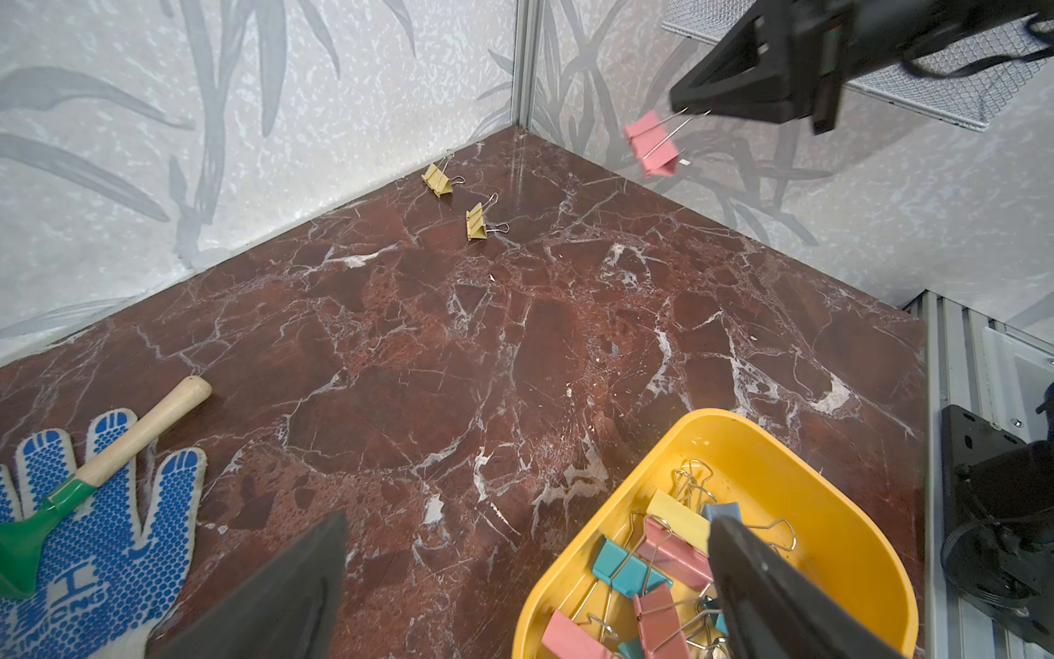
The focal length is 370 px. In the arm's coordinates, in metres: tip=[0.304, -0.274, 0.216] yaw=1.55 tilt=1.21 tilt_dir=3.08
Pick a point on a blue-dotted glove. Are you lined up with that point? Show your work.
Blue-dotted glove: at (111, 575)
Going straight down, the gripper lands at: (495, 629)
Offset right in the picture ≈ -0.250 m
Offset up in the picture ≈ 0.025 m
Picture right, in the arm's axes = (cos(yaw), sin(yaw)) = (cos(1.55), sin(1.55)) = (0.021, 1.000)
Picture up, in the arm's axes = (-sin(yaw), cos(yaw)) = (-1.000, 0.021)
Move = offset right × picture right + offset up × picture up = -0.250 × (0.021, 1.000) + 0.025 × (-1.000, 0.021) = (-0.030, -0.249) m
New position = tip + move = (0.304, -0.274) + (-0.030, -0.249) = (0.274, -0.523) m
Length of the move = √((-0.030)² + (-0.249)²) = 0.251 m
Lined up (within 0.02 m)? 0.251 ≥ 0.02, so no
